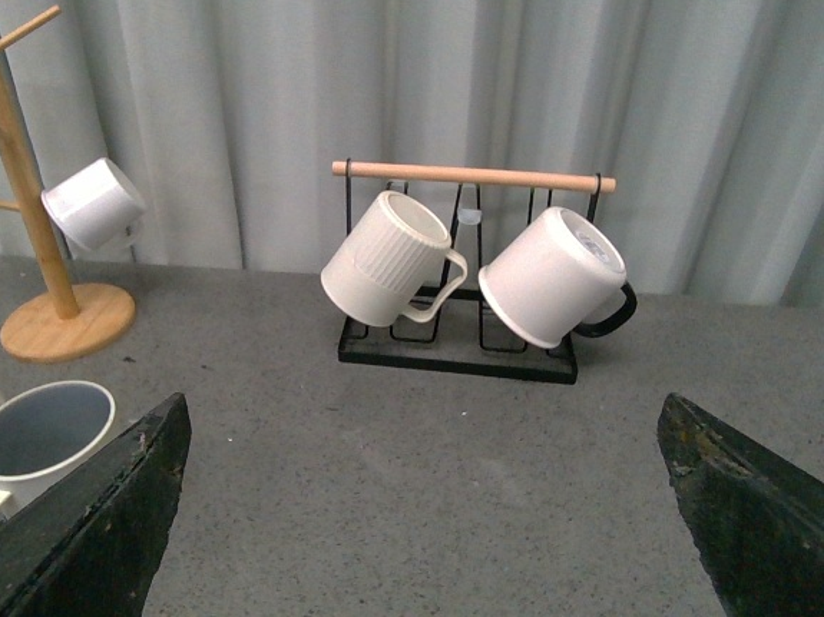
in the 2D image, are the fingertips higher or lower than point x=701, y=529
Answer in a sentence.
The fingertips are higher in the 2D image.
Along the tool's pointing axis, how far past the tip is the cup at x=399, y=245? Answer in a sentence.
Projected onto the approach axis, the distance from the fingertips to the cup at x=399, y=245 comes to 34.0 cm.
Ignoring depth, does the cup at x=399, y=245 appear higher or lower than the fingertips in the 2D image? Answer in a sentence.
In the 2D image, the cup at x=399, y=245 appears higher than the fingertips.
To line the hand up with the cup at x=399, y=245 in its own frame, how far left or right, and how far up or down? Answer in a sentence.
In the gripper's own frame, pointing the fingers straight at the cup at x=399, y=245 calls for a shift of 1.7 cm to the right and 13.8 cm down.
